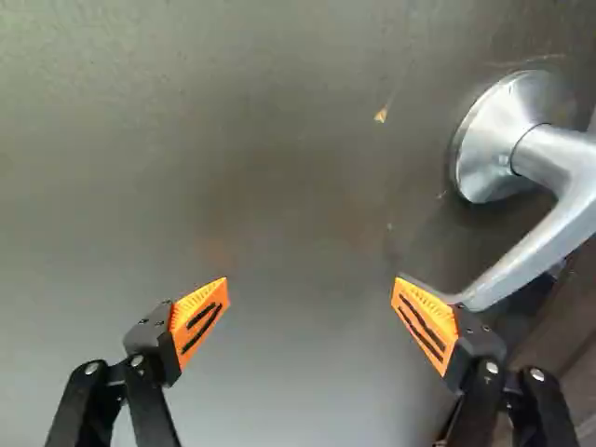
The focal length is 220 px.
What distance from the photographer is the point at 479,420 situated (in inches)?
3.16

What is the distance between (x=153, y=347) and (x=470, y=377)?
0.15 m

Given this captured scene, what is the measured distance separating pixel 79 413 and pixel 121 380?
0.02 meters

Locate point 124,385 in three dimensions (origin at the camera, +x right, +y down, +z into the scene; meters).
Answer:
(-0.083, 0.069, 0.100)

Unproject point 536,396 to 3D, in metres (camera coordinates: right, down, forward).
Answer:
(0.095, 0.067, 0.087)

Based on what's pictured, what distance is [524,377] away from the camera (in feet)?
0.32

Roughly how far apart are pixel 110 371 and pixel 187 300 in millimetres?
49

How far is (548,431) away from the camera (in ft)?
0.24

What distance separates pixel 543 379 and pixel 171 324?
7.20 inches

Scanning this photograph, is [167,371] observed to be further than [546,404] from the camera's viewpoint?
Yes

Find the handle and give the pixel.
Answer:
(559, 219)

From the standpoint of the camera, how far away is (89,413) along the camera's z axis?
3.30 inches

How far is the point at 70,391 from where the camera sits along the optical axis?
89mm

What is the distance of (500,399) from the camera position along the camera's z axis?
0.09 meters

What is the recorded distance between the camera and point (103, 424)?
0.307 feet

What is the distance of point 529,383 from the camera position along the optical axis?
0.09 m
